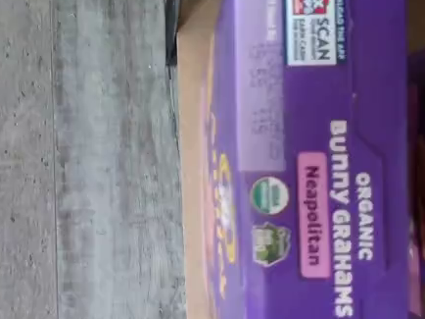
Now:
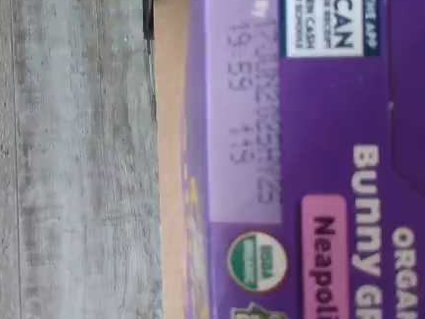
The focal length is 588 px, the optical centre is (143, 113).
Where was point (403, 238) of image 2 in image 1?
[363, 179]
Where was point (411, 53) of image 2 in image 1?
[366, 63]
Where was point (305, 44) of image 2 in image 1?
[299, 57]
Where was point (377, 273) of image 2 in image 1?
[346, 202]
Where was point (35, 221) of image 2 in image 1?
[71, 224]
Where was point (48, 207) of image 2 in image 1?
[82, 212]
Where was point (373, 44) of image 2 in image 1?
[342, 57]
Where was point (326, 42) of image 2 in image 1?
[313, 56]
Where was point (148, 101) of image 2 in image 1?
[169, 120]
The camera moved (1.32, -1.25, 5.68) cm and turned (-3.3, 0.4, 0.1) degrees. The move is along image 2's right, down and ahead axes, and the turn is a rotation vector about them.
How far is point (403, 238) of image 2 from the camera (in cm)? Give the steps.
In image 1: (363, 179)
Lens distortion: small
Without the rotation = (363, 179) rotated by (3.3, -0.4, -0.1) degrees = (357, 144)
Parallax in y = 144 − 238 = -94 px
Pixels from centre = 144 − 113 = 31 px
Depth = (focal length × move down − pixels from centre × move ahead) ÷ parallax = (588 × (-1.25) − 31 × 5.68) ÷ (-94) = (-735 − 176.08) ÷ (-94) = -911.08 ÷ (-94) = 9.7 cm
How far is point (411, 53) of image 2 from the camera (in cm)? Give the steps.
In image 1: (366, 63)
Lens distortion: small
Without the rotation = (366, 63) rotated by (3.3, -0.4, -0.1) degrees = (363, 28)
Parallax in x = 363 − 411 = -48 px
Pixels from centre = 363 − 143 = 220 px
Depth = (focal length × move right − pixels from centre × move ahead) ÷ parallax = (588 × 1.32 − 220 × 5.68) ÷ (-48) = (776.16 − 1249.6) ÷ (-48) = -473.44 ÷ (-48) = 9.9 cm
